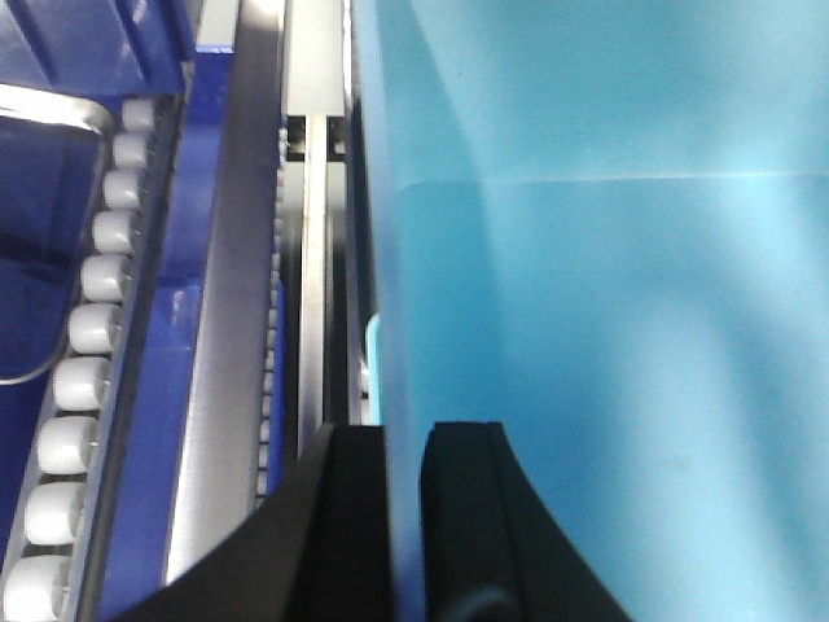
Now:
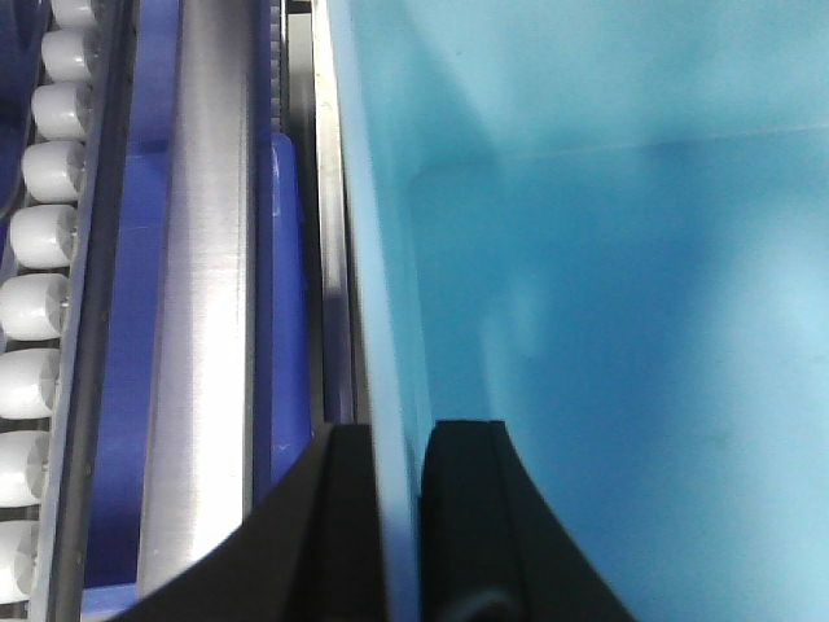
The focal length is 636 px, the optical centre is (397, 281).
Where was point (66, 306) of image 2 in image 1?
[95, 445]
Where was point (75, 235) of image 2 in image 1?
[107, 383]
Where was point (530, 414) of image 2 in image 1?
hidden
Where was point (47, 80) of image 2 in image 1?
[94, 251]
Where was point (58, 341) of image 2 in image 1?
[85, 475]
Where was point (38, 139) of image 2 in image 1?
[82, 300]
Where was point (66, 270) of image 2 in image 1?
[96, 412]
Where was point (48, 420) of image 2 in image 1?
[71, 544]
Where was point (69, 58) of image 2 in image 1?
[115, 235]
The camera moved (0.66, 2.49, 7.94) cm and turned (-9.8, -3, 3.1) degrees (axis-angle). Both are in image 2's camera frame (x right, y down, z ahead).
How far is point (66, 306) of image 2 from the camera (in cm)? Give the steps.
Same point in image 1: (95, 445)
Lens distortion: small
With the camera's turn undone = (95, 445) rotated by (9.8, 3, -3.1) degrees = (149, 345)
Disparity in x = 149 − 66 = 83 px
Pixels from centre = 149 − 397 = -248 px
Depth = (focal length × move right − pixels from centre × move ahead) / disparity = (636 × 0.66 − (-248) × 7.94) / 83 = (419.76 − (-1969.12)) / 83 = 2388.88 / 83 = 28.8 cm
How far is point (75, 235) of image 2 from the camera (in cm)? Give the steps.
Same point in image 1: (107, 383)
Lens distortion: small
With the camera's turn undone = (107, 383) rotated by (9.8, 3, -3.1) degrees = (153, 286)
Disparity in x = 153 − 75 = 78 px
Pixels from centre = 153 − 397 = -244 px
Depth = (focal length × move right − pixels from centre × move ahead) / disparity = (636 × 0.66 − (-244) × 7.94) / 78 = (419.76 − (-1937.36)) / 78 = 2357.12 / 78 = 30.2 cm
